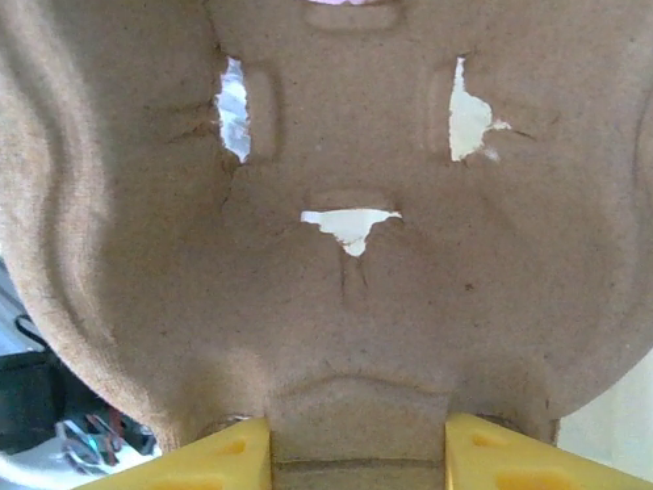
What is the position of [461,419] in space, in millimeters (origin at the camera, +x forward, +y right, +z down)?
(86, 23, 30)

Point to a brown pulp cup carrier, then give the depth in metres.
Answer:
(351, 196), 0.109 metres

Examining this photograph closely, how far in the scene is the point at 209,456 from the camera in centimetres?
7.6

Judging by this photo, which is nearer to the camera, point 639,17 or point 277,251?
point 639,17

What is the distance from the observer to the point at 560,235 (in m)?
0.089

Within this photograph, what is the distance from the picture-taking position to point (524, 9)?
0.286 ft

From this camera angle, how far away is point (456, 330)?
92mm

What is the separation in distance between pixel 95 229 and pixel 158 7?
0.037 metres

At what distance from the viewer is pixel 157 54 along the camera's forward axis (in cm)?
8.3

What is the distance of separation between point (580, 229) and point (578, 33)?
3.2 cm

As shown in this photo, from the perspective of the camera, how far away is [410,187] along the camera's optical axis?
0.108 m

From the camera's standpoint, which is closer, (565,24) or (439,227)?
(565,24)

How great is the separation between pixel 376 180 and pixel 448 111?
0.020m

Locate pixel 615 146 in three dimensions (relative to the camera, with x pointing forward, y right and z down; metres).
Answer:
(0.077, 0.045, -0.015)

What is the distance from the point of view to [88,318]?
8.0cm

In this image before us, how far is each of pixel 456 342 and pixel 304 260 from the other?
0.033 m

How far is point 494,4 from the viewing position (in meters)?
0.092
